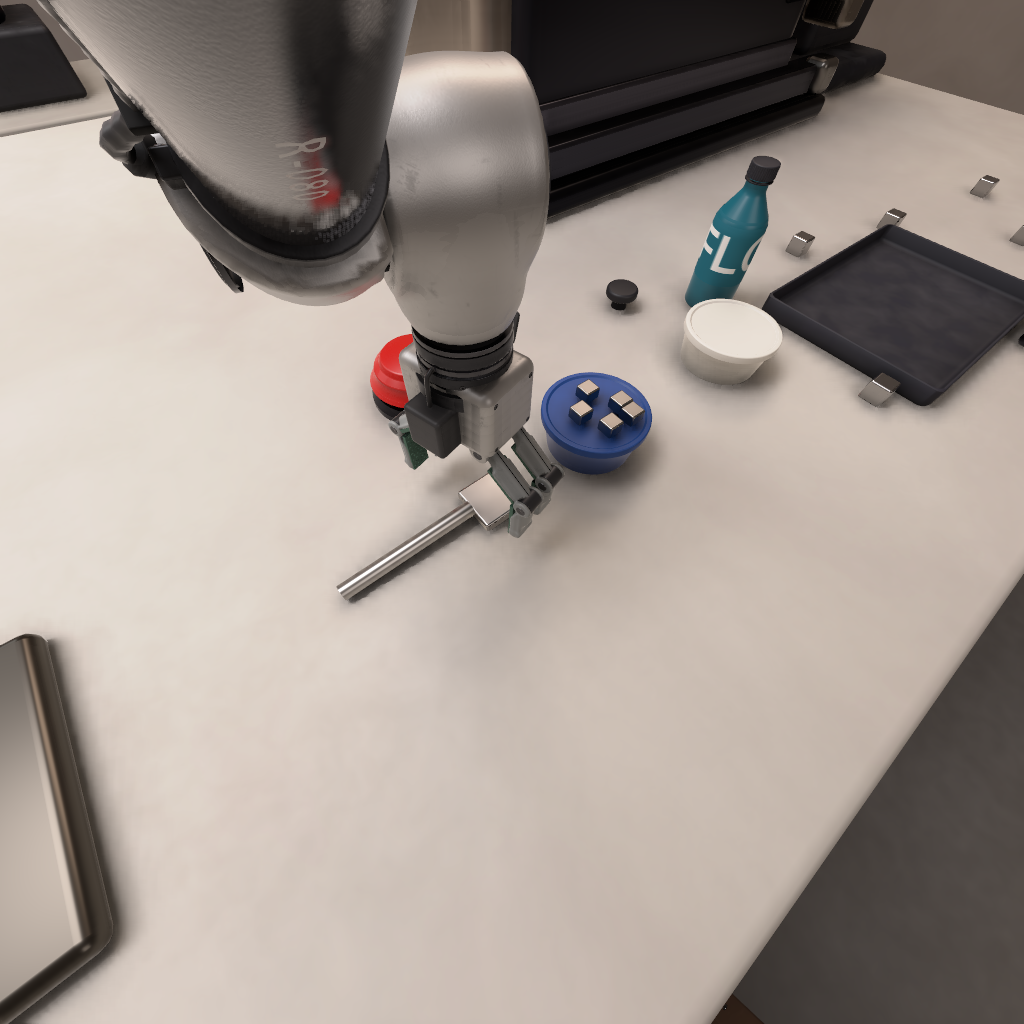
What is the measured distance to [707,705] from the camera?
1.142 ft

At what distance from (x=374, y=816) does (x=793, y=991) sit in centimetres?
114.0

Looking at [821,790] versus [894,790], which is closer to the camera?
[821,790]

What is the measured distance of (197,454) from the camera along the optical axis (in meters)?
0.468

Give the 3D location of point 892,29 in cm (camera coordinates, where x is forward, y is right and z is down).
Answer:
(319.5, 280.8, -356.1)

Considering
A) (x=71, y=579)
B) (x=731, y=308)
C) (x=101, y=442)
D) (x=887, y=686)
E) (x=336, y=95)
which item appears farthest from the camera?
(x=731, y=308)

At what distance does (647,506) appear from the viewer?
44.6cm

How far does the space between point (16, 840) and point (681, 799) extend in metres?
0.441

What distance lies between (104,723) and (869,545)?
2.246 ft

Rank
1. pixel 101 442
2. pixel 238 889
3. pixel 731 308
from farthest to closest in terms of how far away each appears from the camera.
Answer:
pixel 731 308 → pixel 101 442 → pixel 238 889

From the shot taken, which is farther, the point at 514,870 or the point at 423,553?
the point at 423,553

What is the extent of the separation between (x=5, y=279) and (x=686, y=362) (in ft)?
3.171

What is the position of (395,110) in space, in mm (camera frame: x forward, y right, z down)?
(160, -43, -148)

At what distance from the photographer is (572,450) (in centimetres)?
42.5

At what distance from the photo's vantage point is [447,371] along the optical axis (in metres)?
0.263

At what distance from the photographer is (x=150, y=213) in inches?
28.74

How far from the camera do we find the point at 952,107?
108.2cm

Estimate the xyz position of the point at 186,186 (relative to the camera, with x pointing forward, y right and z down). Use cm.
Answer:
(13.2, -9.9, -9.9)

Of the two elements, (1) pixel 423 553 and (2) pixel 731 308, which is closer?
(1) pixel 423 553

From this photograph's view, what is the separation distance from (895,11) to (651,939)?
554.4cm

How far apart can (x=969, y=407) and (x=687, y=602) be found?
47.4 centimetres

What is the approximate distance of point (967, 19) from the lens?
2925mm

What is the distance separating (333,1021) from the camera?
25.4cm
